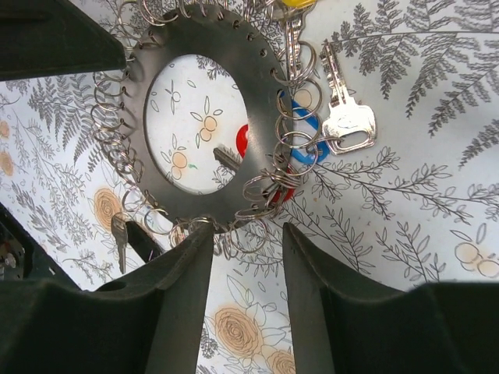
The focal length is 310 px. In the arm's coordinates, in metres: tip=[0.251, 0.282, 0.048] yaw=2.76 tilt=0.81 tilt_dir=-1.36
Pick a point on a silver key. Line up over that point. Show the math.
Silver key: at (348, 118)
Where the gripper would land: (275, 213)
Offset right in the picture ≈ 0.036 m
Offset up in the picture ≈ 0.053 m
Picture right, in the arm's axes = (cos(yaw), sin(yaw)) = (cos(2.76), sin(2.76)) = (-0.928, 0.372)
Picture up, in the arm's axes = (-sin(yaw), cos(yaw)) = (-0.372, -0.928)
Move = offset right × picture right + offset up × picture up = 0.036 × (-0.928, 0.372) + 0.053 × (-0.372, -0.928) = (-0.053, -0.036) m
Goal = tip + move = (0.251, 0.282) + (-0.053, -0.036) = (0.198, 0.246) m
Length of the move = √((-0.053)² + (-0.036)²) = 0.064 m
Lined up to begin with (within 0.02 m)? 0.064 ≥ 0.02, so no
